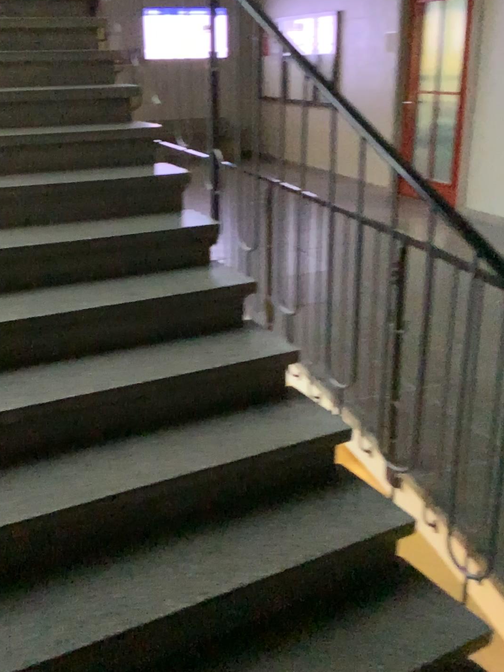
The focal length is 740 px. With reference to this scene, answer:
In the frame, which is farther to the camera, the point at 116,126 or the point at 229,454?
the point at 116,126

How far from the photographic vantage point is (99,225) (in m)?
2.80

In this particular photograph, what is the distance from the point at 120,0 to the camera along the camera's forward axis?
11.4 ft

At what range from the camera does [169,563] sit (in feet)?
6.26

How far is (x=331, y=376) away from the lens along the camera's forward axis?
382 centimetres

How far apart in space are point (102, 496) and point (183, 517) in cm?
27

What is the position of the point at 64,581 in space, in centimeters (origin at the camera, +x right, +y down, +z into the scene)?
(-47, 61, 186)

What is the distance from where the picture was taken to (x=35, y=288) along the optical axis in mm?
2584

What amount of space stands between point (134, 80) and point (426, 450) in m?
2.11

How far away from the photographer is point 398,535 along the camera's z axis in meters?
2.13

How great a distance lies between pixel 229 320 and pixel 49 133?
4.01ft

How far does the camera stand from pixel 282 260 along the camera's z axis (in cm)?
373

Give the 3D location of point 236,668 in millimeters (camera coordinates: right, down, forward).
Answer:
(-38, 791, 1791)

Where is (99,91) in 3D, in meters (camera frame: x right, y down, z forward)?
(-0.74, -1.18, 3.54)

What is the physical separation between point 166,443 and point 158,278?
2.31 ft

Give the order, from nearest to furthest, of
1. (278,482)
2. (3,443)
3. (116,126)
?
(3,443)
(278,482)
(116,126)

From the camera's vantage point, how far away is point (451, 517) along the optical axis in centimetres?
233

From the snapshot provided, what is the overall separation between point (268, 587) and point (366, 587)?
1.03ft

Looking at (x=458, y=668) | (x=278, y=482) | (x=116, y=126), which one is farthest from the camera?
(x=116, y=126)

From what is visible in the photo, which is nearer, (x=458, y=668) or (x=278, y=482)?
(x=458, y=668)

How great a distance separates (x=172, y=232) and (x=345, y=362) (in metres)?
1.22

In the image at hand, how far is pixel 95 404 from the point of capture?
221cm
